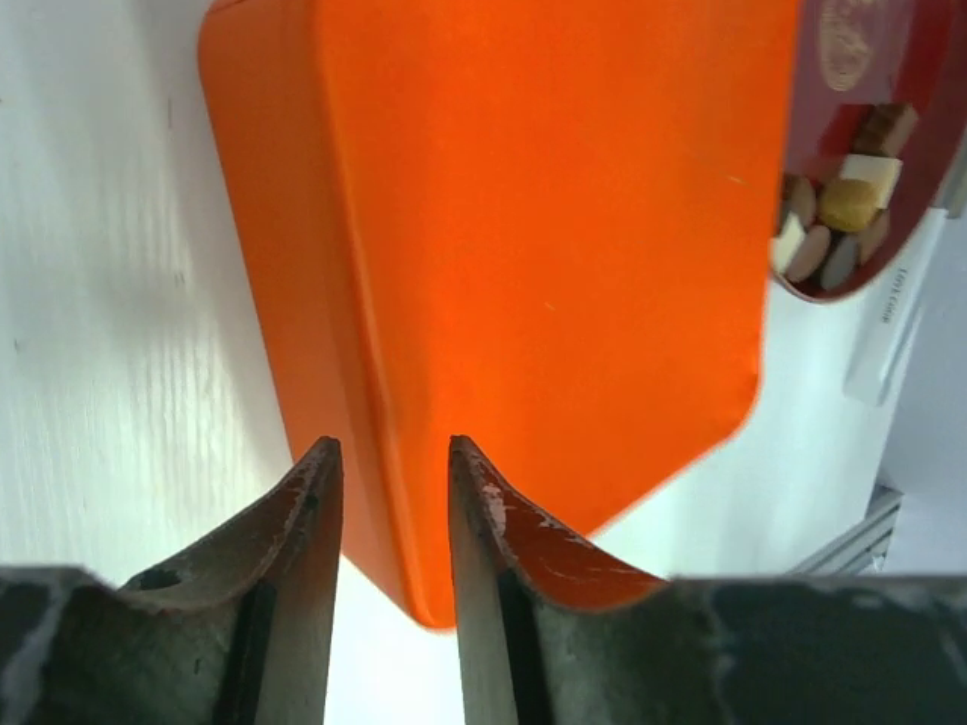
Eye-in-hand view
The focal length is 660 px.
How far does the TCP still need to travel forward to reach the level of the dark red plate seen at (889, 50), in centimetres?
Approximately 28.0 cm
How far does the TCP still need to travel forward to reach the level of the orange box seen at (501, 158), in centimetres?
Approximately 4.7 cm
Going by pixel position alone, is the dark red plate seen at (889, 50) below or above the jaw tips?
Above
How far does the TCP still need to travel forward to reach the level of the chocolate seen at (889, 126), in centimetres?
Approximately 24.3 cm
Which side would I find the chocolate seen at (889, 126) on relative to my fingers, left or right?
Right
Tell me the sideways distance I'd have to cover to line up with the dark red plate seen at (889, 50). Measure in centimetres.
Right 27.4 cm
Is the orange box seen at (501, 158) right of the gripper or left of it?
Right
